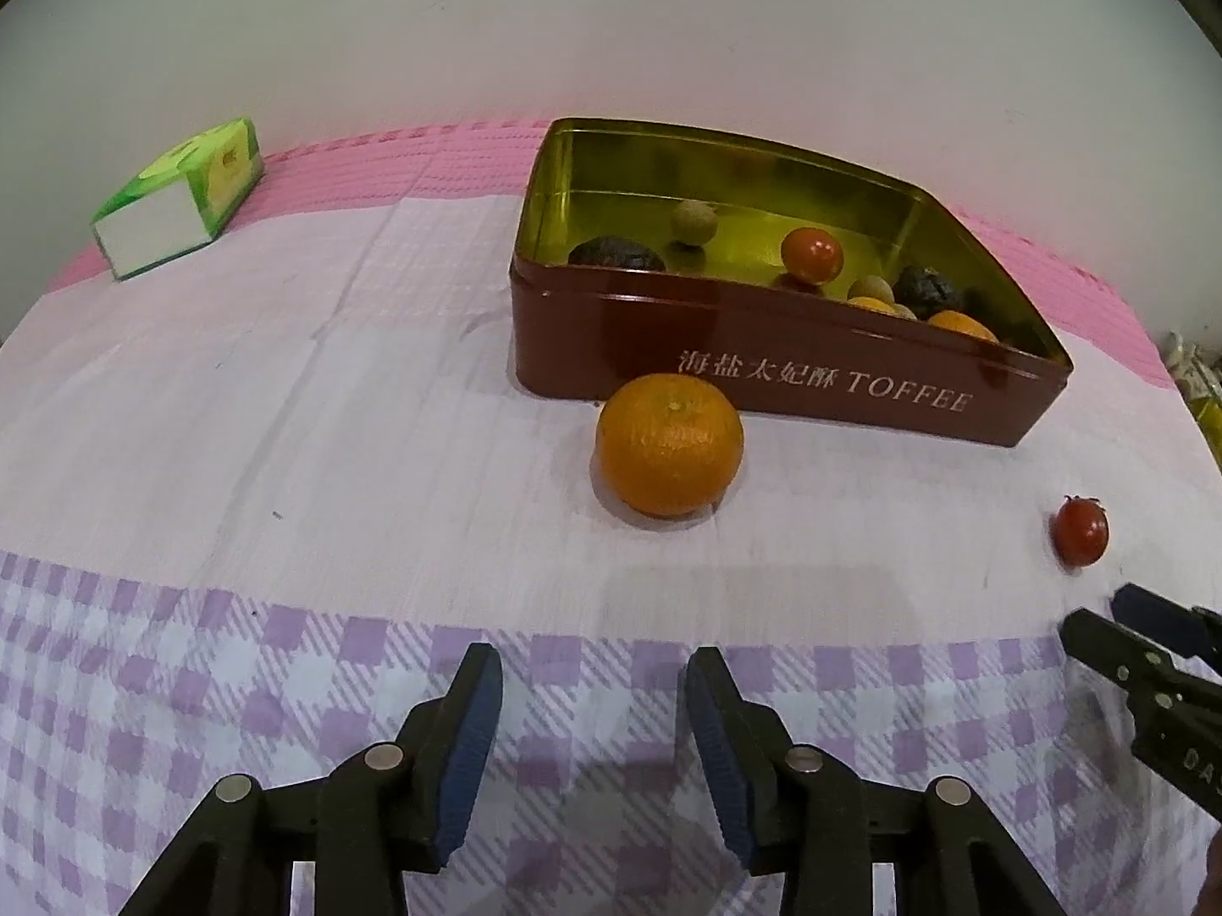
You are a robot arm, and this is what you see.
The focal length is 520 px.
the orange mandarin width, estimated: 4.0 cm.
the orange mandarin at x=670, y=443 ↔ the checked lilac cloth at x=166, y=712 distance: 16.0 cm.
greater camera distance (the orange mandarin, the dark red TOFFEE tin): The dark red TOFFEE tin.
